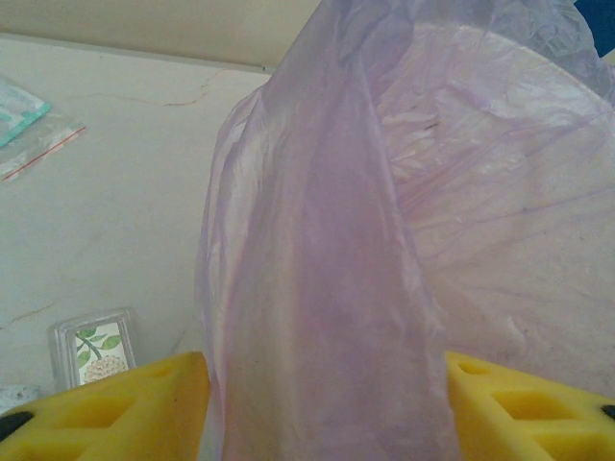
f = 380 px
How far is the spot at pixel (494,240) from me, looking through this camera? Reply in plain English. -> About 24.1 centimetres from the camera.
Checking: how far is the spot at pixel (150,64) from my camera right now? Reply in plain English. -> The camera is 43.9 centimetres from the spot at pixel (150,64).
Report the point-to-point distance between the spot at pixel (198,223) and the spot at pixel (494,240). Reply in plain English. -> Just about 27.1 centimetres.
Estimate the distance between the camera and the spot at pixel (172,330). Reply in plain English. -> Roughly 33.0 centimetres.
